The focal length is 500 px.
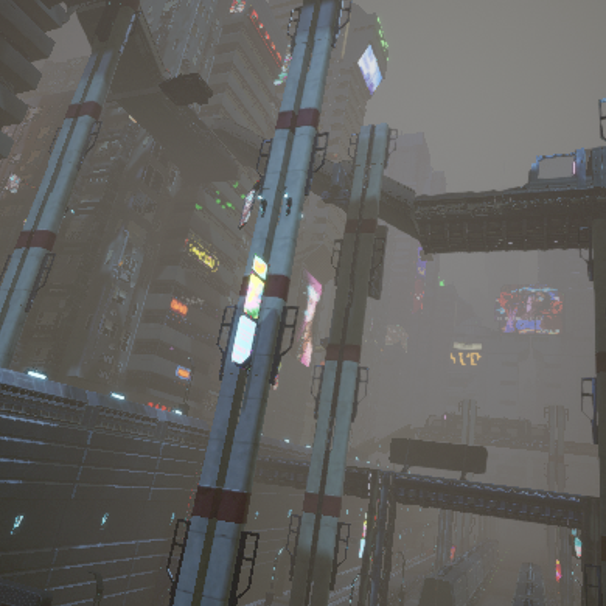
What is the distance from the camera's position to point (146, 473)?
3256cm

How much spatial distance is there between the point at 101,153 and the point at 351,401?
37407 millimetres

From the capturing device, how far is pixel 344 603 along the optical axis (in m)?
47.0

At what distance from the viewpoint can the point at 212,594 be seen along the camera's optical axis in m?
18.1

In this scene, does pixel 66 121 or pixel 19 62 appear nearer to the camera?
pixel 66 121

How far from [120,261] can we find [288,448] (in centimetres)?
2401

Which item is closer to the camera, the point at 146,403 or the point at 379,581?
the point at 379,581

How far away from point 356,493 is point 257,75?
51474 mm

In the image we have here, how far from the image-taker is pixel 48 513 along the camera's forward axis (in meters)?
26.8

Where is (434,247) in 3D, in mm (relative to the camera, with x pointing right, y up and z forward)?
(9709, 3997, 35596)

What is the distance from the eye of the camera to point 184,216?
5218 centimetres

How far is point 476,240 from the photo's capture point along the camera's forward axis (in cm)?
3355

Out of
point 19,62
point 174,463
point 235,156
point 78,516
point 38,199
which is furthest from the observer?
point 235,156

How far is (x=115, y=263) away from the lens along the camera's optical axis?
4507 centimetres

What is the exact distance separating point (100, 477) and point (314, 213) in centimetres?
5798

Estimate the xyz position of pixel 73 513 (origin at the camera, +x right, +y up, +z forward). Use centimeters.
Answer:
(-1218, -1140, 2806)

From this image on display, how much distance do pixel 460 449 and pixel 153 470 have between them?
74.4ft

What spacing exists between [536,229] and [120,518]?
31.8 metres

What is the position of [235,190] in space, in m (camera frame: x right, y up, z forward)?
(-7.56, 13.04, 59.36)

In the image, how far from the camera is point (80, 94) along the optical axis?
33.5 meters

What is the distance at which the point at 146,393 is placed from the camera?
1828 inches

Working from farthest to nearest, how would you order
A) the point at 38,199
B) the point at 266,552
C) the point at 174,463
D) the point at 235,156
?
the point at 235,156
the point at 266,552
the point at 174,463
the point at 38,199

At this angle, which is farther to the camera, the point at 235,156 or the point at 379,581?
the point at 235,156
